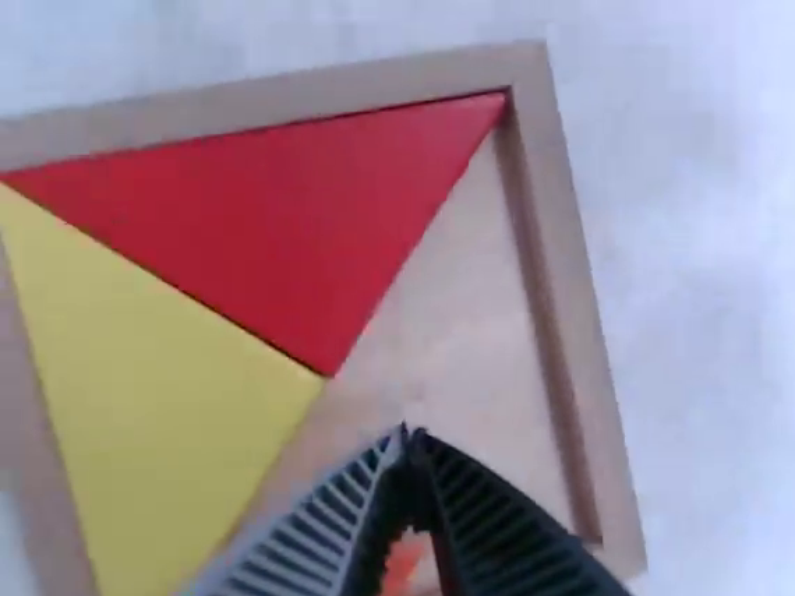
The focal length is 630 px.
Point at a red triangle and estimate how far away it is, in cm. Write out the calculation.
Pixel: (281, 225)
Opposite edges: (252, 130), (287, 355)
Apparent span = sqrt((287 - 252)^2 + (355 - 130)^2) = 228 px
Physical span ≈ 4.2 cm
Depth = focal length * physical span / apparent span = 630 * 4.2 / 228 = 11.6 cm
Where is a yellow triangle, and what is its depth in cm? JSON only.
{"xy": [155, 420], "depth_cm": 11.4}
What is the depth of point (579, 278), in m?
0.134
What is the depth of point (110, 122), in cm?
11.3
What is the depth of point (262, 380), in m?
0.118
